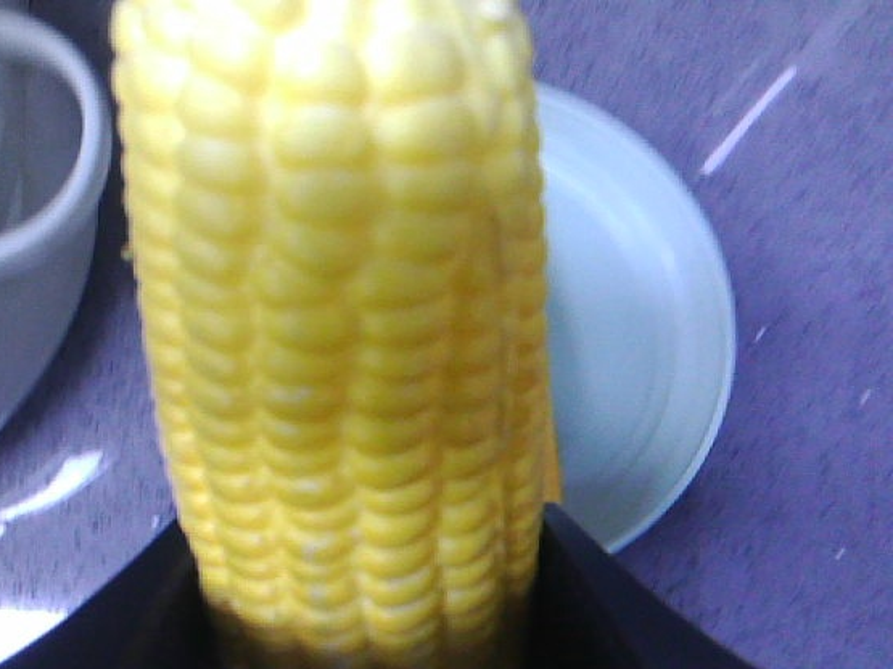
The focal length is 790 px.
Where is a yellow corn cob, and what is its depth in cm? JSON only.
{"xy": [333, 180], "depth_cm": 6.6}
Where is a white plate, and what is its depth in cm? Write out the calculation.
Pixel: (641, 293)
Edges: (628, 129), (655, 519)
Apparent span = sqrt((655 - 628)^2 + (519 - 129)^2) = 391 px
Physical span: about 14.5 cm
Depth = focal length * physical span / apparent span = 790 * 14.5 / 391 = 29.3 cm
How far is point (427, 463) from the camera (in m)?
0.081
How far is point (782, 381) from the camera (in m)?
0.314
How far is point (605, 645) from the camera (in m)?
0.082
